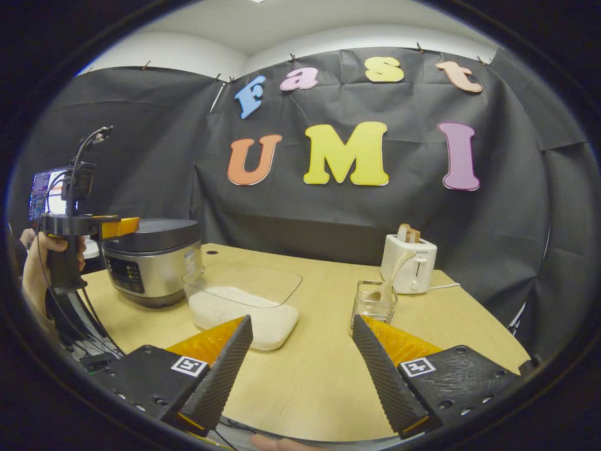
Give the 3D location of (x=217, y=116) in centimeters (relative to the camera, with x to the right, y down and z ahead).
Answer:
(-52.3, -80.7, 107.6)

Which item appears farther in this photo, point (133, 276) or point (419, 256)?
point (419, 256)

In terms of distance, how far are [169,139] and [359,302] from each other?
1.301 meters

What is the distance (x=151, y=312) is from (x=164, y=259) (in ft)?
0.503

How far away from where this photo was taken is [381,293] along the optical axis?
0.347 m

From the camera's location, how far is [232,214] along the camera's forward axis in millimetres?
1055

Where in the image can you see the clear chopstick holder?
[374, 304]

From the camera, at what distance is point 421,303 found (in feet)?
1.459

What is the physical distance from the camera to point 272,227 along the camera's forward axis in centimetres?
95.4

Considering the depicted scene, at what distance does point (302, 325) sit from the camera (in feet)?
1.215

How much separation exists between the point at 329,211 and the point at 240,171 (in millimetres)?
548

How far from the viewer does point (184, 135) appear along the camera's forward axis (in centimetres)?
95.8

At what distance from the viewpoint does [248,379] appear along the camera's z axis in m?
0.202

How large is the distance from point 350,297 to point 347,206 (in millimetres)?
425

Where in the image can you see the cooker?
(153,260)

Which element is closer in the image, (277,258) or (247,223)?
(277,258)

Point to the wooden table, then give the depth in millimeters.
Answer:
[316, 376], 219 millimeters

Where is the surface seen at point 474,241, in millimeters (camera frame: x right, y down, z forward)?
(677, 47, 585)

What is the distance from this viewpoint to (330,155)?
2.702 ft

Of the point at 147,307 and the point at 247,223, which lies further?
the point at 247,223

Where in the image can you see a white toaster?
(409,262)
